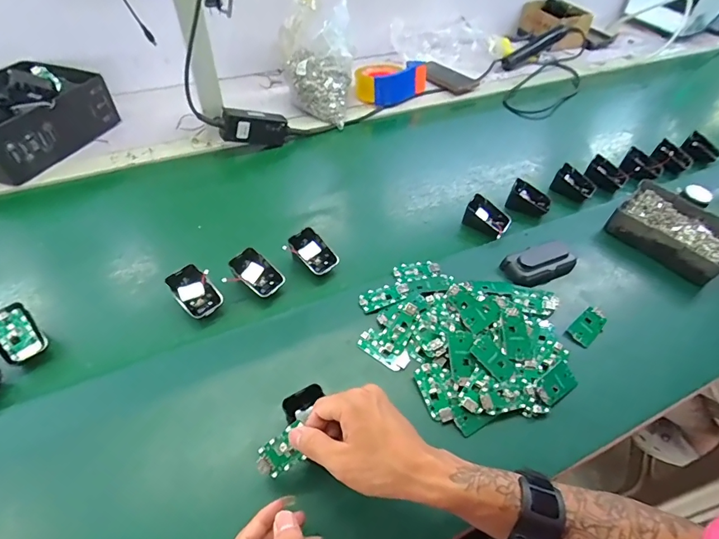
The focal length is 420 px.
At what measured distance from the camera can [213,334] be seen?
1.658 feet

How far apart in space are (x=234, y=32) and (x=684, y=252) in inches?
40.23

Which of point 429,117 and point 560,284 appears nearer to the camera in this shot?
point 560,284

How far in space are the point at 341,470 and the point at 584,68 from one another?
119.6cm

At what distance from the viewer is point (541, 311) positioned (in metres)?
0.541

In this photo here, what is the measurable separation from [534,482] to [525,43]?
1210 mm

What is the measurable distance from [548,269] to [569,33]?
0.912 meters

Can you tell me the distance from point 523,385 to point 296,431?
0.262 meters

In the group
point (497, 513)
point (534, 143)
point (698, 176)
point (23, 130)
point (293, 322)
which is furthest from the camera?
point (534, 143)

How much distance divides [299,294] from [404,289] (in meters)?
0.142

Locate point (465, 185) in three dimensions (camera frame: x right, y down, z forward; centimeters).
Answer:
(19.0, -15.2, 75.1)

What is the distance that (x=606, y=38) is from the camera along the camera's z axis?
1.225 metres

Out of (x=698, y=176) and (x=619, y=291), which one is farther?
(x=698, y=176)

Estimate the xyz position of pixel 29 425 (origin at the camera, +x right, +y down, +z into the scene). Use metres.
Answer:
(-0.347, 0.165, 0.437)

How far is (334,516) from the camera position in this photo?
397 mm

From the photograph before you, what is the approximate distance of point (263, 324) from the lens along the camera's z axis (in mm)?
526

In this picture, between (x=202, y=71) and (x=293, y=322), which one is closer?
(x=293, y=322)

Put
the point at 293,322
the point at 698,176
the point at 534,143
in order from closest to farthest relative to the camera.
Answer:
the point at 293,322 → the point at 698,176 → the point at 534,143

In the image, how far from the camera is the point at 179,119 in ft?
2.633

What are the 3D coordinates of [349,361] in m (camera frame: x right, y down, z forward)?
(-0.012, 0.109, 0.495)

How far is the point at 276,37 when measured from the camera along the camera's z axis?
95.8 cm

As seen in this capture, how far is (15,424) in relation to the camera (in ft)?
1.434

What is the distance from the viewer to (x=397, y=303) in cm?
53.1
